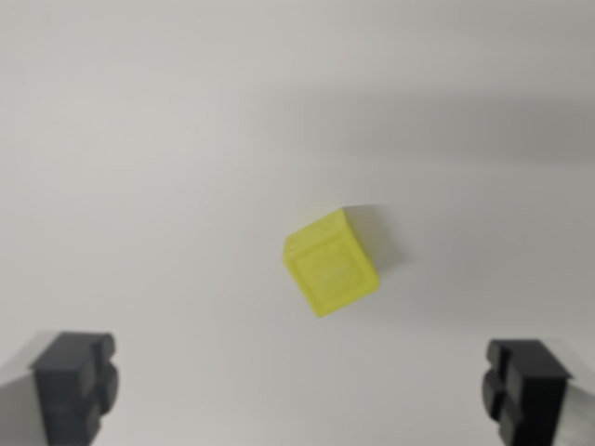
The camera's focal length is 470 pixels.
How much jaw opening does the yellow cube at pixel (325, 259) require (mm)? 53 millimetres
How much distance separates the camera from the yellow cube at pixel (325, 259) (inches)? 13.2 inches
